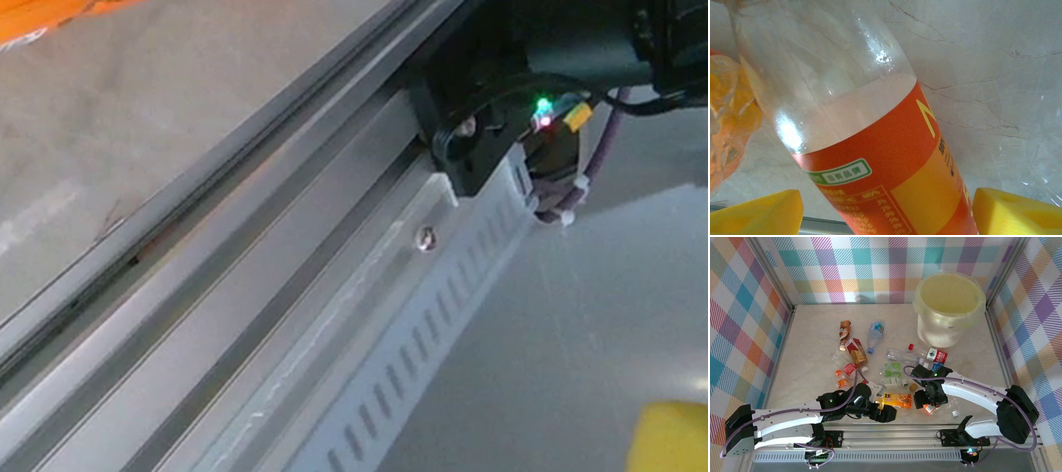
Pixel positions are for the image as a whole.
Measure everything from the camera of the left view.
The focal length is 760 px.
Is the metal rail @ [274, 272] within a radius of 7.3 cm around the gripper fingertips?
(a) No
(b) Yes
(a) No

